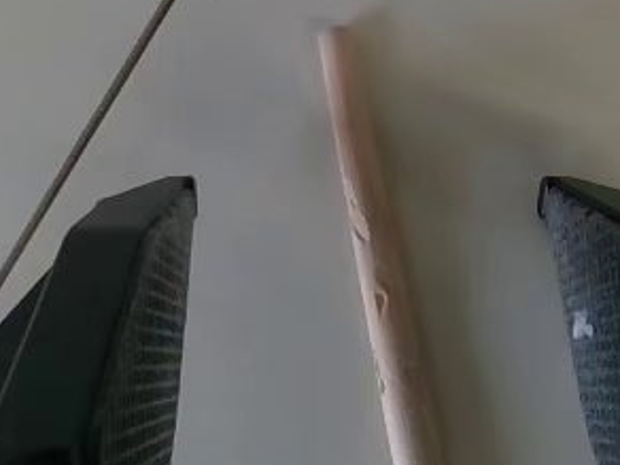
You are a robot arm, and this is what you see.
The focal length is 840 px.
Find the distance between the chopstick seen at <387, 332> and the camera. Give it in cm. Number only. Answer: 10.7
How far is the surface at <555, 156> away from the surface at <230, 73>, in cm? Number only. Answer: 4.4
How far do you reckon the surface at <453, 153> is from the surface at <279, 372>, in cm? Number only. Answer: 3.6
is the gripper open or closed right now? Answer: it's open, with its two fingers spread apart.
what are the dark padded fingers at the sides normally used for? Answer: they're used for grabbing and holding things.
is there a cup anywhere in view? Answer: no, there's no cup
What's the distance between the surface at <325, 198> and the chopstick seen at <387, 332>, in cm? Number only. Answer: 1.9
